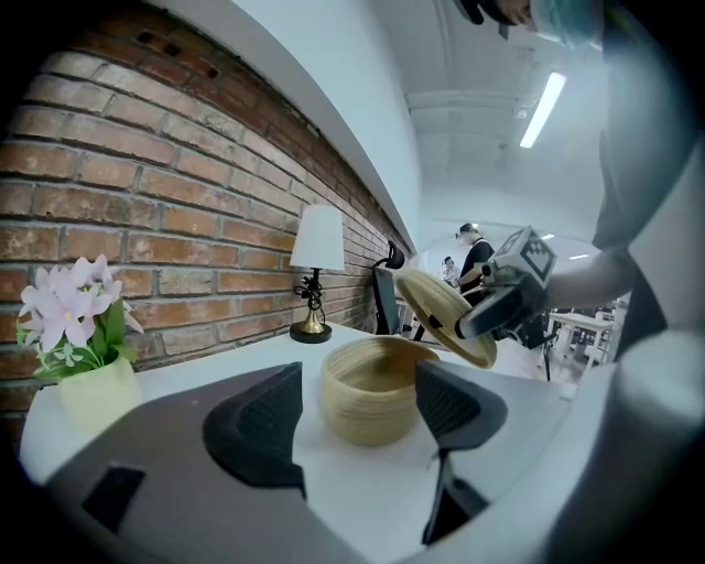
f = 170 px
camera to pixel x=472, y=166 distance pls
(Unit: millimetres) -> 2357 millimetres.
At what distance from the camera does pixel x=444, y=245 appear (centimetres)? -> 309.1 centimetres.
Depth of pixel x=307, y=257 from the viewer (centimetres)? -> 41.7 centimetres.
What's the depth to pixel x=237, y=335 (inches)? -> 14.2 inches.
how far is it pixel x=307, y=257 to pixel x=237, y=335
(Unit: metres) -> 0.273 metres.
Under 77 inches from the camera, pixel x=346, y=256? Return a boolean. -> True
